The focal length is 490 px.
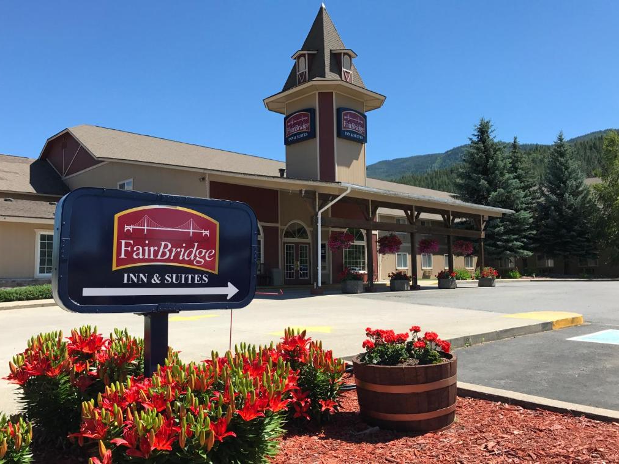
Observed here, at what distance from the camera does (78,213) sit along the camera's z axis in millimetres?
3132

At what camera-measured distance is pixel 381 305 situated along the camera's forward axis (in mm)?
14640

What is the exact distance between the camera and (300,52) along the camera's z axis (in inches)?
921

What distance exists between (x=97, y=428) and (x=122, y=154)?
73.8 feet

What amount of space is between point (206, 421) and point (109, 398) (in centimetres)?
66

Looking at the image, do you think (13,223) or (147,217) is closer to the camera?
(147,217)

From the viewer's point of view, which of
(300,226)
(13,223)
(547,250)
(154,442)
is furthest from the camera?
(547,250)

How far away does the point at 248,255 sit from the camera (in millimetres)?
3842

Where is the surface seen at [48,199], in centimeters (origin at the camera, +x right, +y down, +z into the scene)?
(-1330, -164, 2494)

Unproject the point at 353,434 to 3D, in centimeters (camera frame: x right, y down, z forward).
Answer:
(35, 161, 391)

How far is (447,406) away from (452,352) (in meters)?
3.44

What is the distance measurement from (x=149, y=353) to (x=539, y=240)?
133 feet

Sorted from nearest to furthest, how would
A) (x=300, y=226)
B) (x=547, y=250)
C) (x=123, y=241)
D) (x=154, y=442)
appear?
1. (x=154, y=442)
2. (x=123, y=241)
3. (x=300, y=226)
4. (x=547, y=250)

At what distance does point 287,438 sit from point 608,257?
42.1 m

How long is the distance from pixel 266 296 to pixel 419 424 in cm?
1460

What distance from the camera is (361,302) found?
15.8 meters

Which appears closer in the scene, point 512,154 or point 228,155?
point 228,155

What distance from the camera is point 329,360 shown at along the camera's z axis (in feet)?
13.4

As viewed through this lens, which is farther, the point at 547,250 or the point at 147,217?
the point at 547,250

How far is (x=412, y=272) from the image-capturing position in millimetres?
22703

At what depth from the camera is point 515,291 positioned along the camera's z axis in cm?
2059

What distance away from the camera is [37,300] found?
16.8 metres

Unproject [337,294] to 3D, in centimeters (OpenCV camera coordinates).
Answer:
(107, 239, 1866)
